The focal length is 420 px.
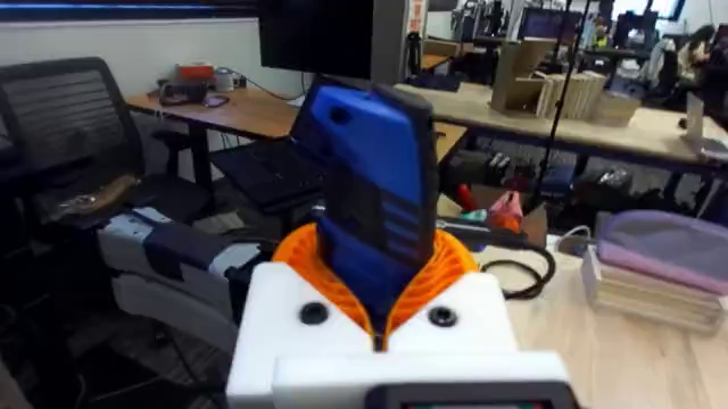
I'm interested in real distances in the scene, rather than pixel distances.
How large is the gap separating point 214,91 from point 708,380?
6.852 ft

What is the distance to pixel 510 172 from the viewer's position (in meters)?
2.378

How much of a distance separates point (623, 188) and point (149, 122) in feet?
8.124

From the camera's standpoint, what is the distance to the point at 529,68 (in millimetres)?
2074

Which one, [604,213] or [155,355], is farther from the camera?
[604,213]

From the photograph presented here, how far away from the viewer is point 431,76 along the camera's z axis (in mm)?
2564

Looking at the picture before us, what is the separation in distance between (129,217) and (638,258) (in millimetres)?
734

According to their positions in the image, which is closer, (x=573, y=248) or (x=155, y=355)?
(x=573, y=248)

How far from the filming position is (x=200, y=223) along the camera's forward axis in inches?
91.75

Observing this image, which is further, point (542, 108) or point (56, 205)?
point (542, 108)

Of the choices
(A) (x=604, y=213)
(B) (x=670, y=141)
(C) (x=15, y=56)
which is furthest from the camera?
(A) (x=604, y=213)

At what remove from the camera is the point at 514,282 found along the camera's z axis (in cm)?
71.3

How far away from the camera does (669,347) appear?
2.068ft

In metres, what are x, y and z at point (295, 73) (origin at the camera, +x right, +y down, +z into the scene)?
(-0.491, -0.832, 2.759)

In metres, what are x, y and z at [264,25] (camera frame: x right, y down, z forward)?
(-0.508, -0.841, 2.017)

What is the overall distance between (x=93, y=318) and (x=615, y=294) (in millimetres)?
1819

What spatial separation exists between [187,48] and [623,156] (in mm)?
2131

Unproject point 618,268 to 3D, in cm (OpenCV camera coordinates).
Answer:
(41.3, 11.7, 68.9)

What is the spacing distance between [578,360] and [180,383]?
130.3cm

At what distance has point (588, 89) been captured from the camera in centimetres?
202.7

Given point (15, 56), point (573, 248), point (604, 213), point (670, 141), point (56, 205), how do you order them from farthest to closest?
1. point (604, 213)
2. point (670, 141)
3. point (15, 56)
4. point (56, 205)
5. point (573, 248)

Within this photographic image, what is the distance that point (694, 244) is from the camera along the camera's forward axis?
0.638m

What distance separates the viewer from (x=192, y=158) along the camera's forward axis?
2.161 metres
